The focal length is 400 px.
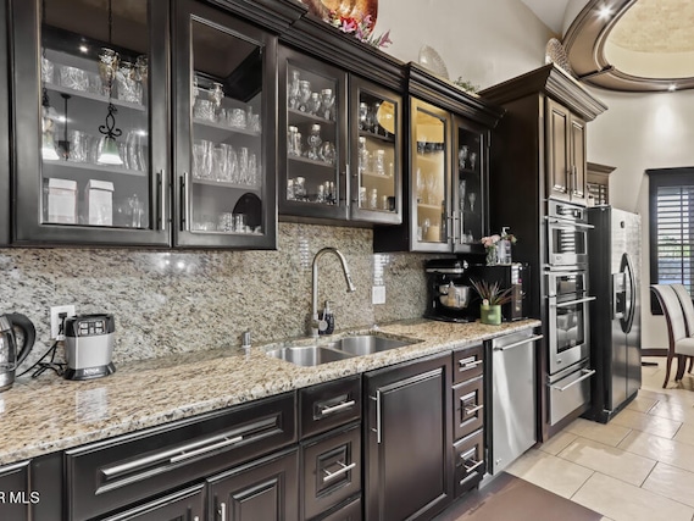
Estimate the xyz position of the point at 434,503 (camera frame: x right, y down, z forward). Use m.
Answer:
(0.42, 1.17, 1.93)

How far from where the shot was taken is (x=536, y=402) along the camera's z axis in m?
2.71

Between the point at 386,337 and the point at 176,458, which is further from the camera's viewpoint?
the point at 386,337

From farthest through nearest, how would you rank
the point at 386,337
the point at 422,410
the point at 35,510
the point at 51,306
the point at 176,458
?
the point at 386,337 → the point at 422,410 → the point at 51,306 → the point at 176,458 → the point at 35,510

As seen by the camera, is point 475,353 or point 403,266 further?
point 403,266

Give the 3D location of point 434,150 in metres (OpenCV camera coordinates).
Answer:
(0.56, -0.70, 2.56)

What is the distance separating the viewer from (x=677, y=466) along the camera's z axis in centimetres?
257

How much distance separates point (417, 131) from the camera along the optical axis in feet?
7.90

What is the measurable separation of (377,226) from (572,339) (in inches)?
74.8

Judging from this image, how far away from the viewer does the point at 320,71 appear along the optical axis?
1.93 meters

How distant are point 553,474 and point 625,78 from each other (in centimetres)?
487

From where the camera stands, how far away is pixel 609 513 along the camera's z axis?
6.91ft

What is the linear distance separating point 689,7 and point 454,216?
12.8 feet

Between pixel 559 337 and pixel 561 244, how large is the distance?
0.69 metres

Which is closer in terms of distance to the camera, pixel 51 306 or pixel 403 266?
pixel 51 306

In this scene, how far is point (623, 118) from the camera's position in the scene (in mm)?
5467

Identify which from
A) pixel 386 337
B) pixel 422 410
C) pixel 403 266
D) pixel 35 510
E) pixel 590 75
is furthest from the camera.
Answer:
pixel 590 75

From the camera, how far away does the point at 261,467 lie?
1.27 metres

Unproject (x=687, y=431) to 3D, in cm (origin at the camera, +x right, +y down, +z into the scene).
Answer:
(258, 129, 307)

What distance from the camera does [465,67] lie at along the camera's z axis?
135 inches

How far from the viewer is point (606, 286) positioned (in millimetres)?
3300

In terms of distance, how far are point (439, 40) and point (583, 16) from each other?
66.9 inches

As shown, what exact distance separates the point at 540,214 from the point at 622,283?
4.23 feet
